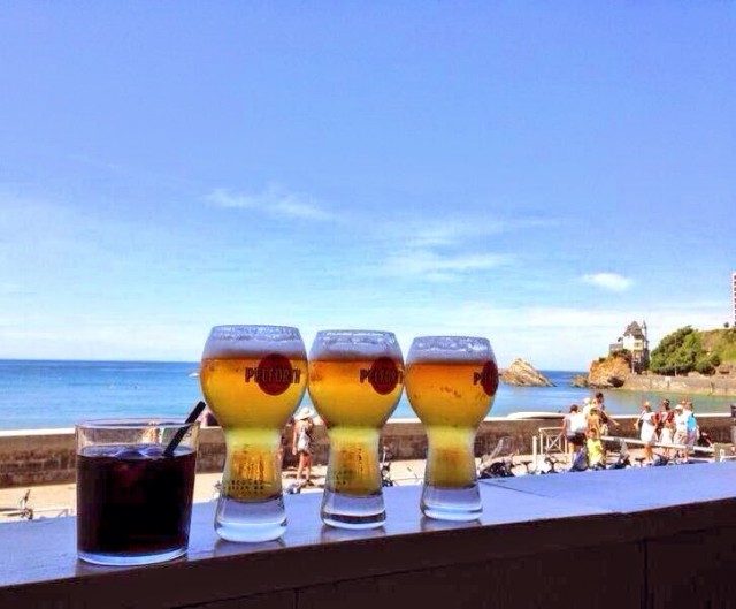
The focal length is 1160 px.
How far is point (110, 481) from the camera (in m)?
0.780
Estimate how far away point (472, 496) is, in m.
0.942
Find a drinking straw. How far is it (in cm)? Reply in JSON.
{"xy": [183, 429], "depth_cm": 81.3}
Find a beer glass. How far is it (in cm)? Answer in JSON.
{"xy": [253, 420], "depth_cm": 84.6}
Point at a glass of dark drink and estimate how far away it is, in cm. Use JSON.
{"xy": [135, 489], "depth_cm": 78.2}
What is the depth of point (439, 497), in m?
0.941
